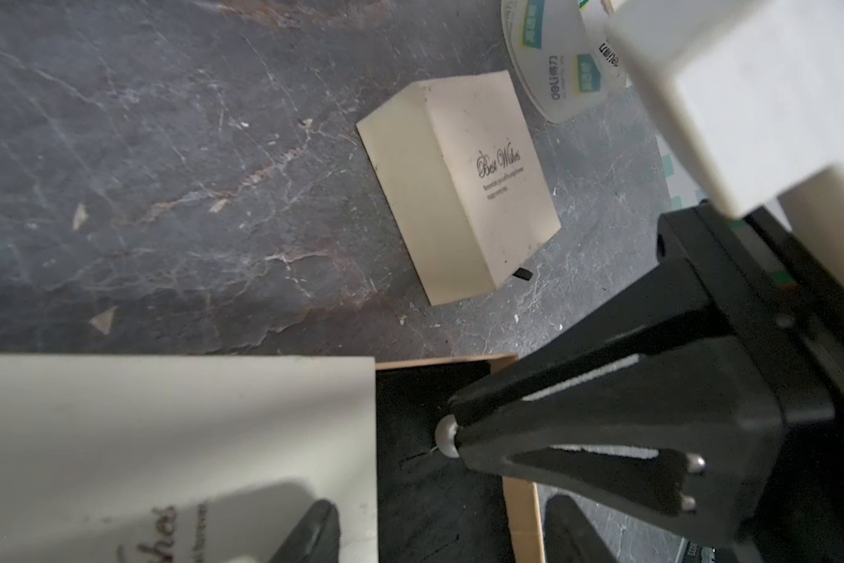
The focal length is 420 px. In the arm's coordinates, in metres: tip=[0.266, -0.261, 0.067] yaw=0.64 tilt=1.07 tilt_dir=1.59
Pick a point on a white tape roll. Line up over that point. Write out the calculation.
White tape roll: at (556, 6)
Going straight down, the gripper lands at: (382, 515)
Error right in the picture ≈ 0.123 m
Error up in the picture ≈ 0.265 m
Picture right, in the arm's axes = (cos(yaw), sin(yaw)) = (cos(0.64), sin(0.64)) = (0.802, 0.597)
Picture up, in the arm's axes = (-sin(yaw), cos(yaw)) = (-0.597, 0.802)
Move = error right · picture right + error up · picture up = 0.123 · (0.802, 0.597) + 0.265 · (-0.597, 0.802) = (-0.060, 0.286) m
Target = tip + move = (0.266, -0.261) + (-0.060, 0.286) = (0.206, 0.025) m
Distance to move = √((-0.060)² + 0.286²) = 0.292 m
Lined up to begin with (within 0.02 m)? 0.292 ≥ 0.02, so no
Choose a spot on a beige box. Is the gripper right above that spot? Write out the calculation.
Beige box: at (447, 142)
Going straight down, the gripper lands at: (382, 515)
Error right in the picture ≈ 0.022 m
Error up in the picture ≈ 0.116 m
Picture right, in the arm's axes = (cos(yaw), sin(yaw)) = (cos(0.64), sin(0.64)) = (0.802, 0.597)
Picture up, in the arm's axes = (-sin(yaw), cos(yaw)) = (-0.597, 0.802)
Move = error right · picture right + error up · picture up = 0.022 · (0.802, 0.597) + 0.116 · (-0.597, 0.802) = (-0.052, 0.106) m
Target = tip + move = (0.266, -0.261) + (-0.052, 0.106) = (0.214, -0.155) m
Distance to move = √((-0.052)² + 0.106²) = 0.118 m
Lined up (within 0.02 m)? 0.118 ≥ 0.02, so no
